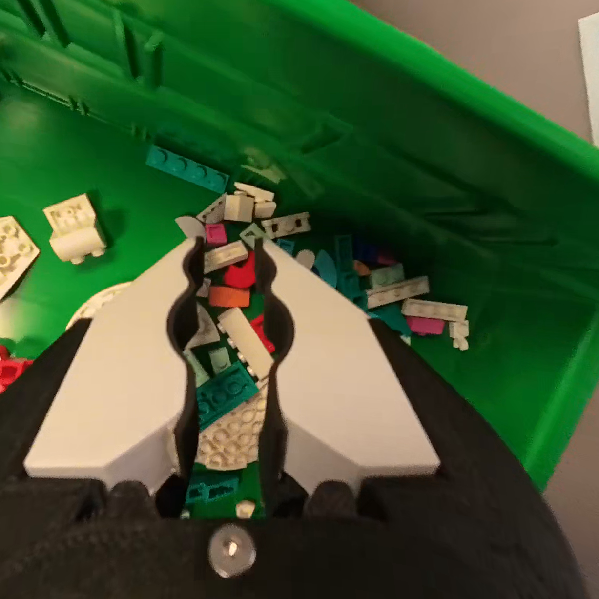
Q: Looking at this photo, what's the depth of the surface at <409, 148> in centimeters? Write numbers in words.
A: Nine centimetres
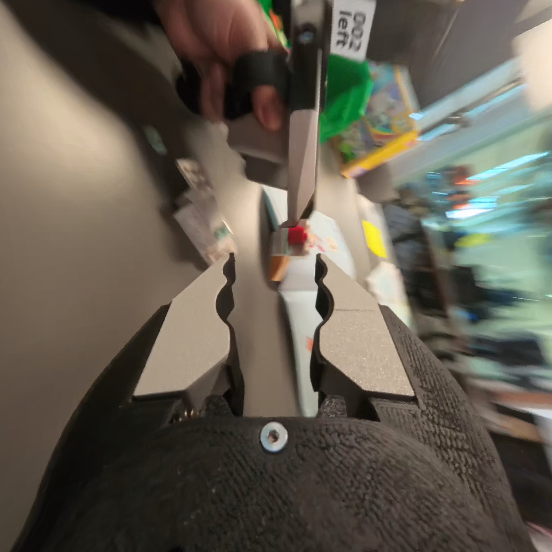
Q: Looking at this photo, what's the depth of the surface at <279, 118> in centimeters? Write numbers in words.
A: Fourteen centimetres
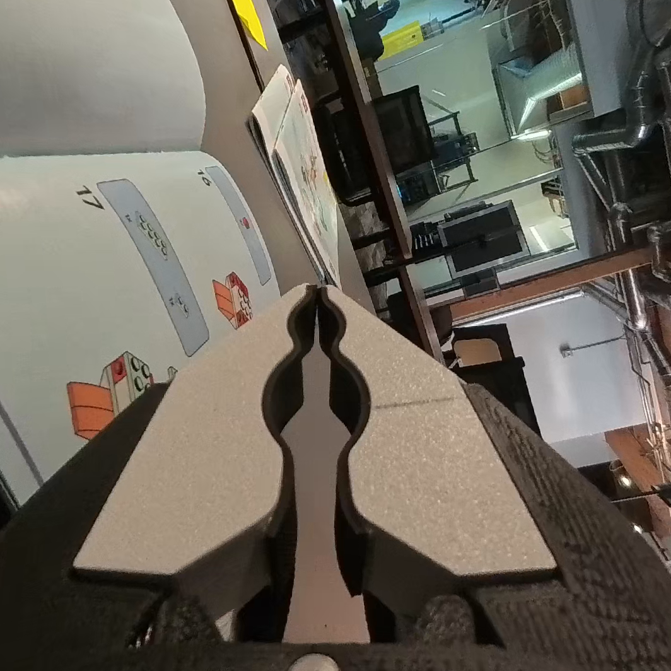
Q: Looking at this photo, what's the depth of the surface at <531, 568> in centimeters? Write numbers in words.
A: Seven centimetres
